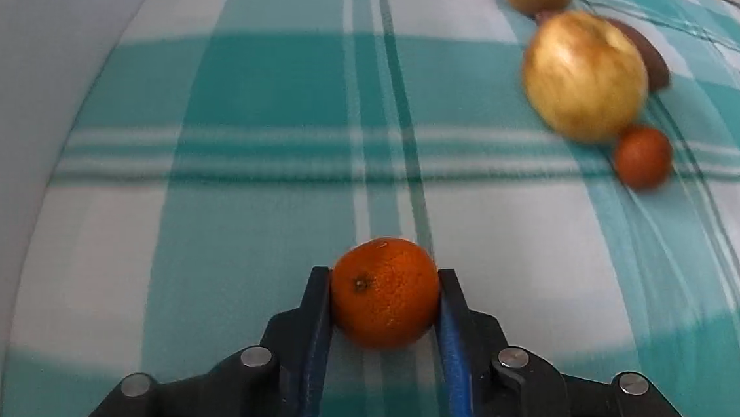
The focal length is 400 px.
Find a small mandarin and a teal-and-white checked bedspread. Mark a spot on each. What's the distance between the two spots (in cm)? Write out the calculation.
Small mandarin: pixel (386, 299), depth ~ 10.4 cm
Teal-and-white checked bedspread: pixel (268, 111), depth ~ 17.5 cm
Difference across the image ~ 8.1 cm
Depth difference = 17.5 - 10.4 = 7.1 cm
Total distance = sqrt(difference across the image**2 + depth difference**2) = sqrt(8.1**2 + 7.1**2) = 10.8 cm
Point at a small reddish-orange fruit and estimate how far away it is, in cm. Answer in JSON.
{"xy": [642, 157], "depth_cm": 15.5}
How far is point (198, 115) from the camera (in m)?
0.169
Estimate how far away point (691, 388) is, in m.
0.113
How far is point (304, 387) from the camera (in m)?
0.071
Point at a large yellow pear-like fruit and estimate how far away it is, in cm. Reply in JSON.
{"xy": [585, 75], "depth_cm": 15.2}
